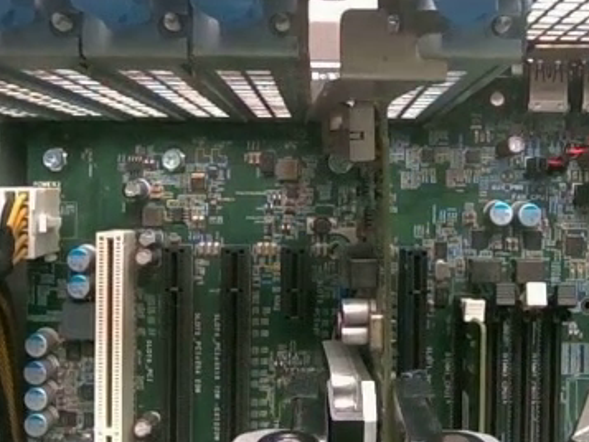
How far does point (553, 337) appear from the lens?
0.224 metres

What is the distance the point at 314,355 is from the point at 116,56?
140 millimetres

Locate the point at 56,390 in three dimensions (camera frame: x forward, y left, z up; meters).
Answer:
(0.236, 0.083, -0.059)

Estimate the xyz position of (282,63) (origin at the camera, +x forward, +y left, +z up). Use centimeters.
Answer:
(12.7, 0.2, 3.1)

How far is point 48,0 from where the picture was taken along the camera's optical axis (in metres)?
0.120

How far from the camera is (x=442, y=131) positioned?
0.227m

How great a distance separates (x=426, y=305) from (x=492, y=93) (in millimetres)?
77

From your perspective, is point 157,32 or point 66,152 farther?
point 66,152

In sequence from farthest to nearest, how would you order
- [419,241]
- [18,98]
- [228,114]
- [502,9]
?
[419,241] → [228,114] → [18,98] → [502,9]

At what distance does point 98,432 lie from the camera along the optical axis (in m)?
0.226

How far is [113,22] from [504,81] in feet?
0.475

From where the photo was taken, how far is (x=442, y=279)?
22.8cm

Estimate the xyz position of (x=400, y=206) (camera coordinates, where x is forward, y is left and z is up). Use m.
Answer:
(0.228, -0.037, 0.005)

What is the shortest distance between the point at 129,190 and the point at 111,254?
0.075 ft

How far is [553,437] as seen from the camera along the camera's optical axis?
22.6cm

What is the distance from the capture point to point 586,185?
0.222m

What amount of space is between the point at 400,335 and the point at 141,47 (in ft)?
0.470

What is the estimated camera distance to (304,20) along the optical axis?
119 millimetres

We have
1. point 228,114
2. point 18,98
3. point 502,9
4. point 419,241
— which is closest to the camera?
point 502,9

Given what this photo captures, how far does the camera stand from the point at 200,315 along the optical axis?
23.4 centimetres

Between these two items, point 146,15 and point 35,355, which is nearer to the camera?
point 146,15

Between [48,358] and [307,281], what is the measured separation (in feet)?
0.311
